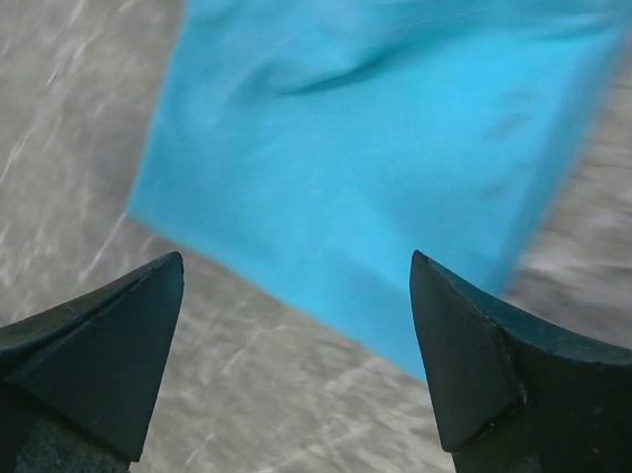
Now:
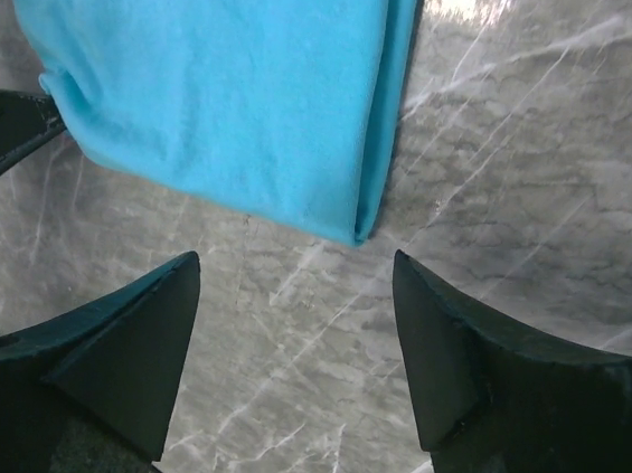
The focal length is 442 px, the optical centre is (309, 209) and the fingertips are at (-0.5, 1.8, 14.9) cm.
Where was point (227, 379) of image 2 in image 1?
[260, 441]
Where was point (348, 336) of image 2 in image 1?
[395, 435]
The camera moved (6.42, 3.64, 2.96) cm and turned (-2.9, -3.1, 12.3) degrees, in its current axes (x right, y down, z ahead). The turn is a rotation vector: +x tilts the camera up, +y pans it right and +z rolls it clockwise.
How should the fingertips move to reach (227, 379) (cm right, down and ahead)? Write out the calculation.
In image 1: (260, 441)
Lens distortion: small
With the camera's turn undone = (260, 441) rotated by (2.9, 3.1, -12.3) degrees = (332, 415)
Shift in x = 332 − 227 = 105 px
Pixels from centre = 332 − 309 = 23 px
Depth = (focal length × move right − pixels from centre × move ahead) ÷ shift = (442 × 6.42 − 23 × 2.96) ÷ 105 = (2837.64 − 68.08) ÷ 105 = 2769.56 ÷ 105 = 26.4 cm
Right of the camera = (x − centre x) × depth ÷ focal length = (227 − 309) × 26.4 ÷ 442 = -4.9 cm
Down from the camera = (y − centre y) × depth ÷ focal length = (379 − 209) × 26.4 ÷ 442 = 10.2 cm
From the fingertips = (right, down, depth) − fingertips = (-4.9, 10.2, 26.4) − (-0.5, 1.8, 14.9) = (-4.4, 8.4, 11.5) cm
Between the fingers? no
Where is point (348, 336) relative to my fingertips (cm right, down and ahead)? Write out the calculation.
In image 1: (395, 435)
Lens distortion: small
With the camera's turn undone = (395, 435) rotated by (2.9, 3.1, -12.3) degrees = (461, 385)
Shift in x = 461 − 348 = 113 px
Pixels from centre = 461 − 309 = 152 px
Depth = (focal length × move right − pixels from centre × move ahead) ÷ shift = (442 × 6.42 − 152 × 2.96) ÷ 113 = (2837.64 − 449.92) ÷ 113 = 2387.72 ÷ 113 = 21.1 cm
Right of the camera = (x − centre x) × depth ÷ focal length = (348 − 309) × 21.1 ÷ 442 = 1.9 cm
Down from the camera = (y − centre y) × depth ÷ focal length = (336 − 209) × 21.1 ÷ 442 = 6.1 cm
From the fingertips = (right, down, depth) − fingertips = (1.9, 6.1, 21.1) − (-0.5, 1.8, 14.9) = (2.4, 4.3, 6.2) cm
Between the fingers? no
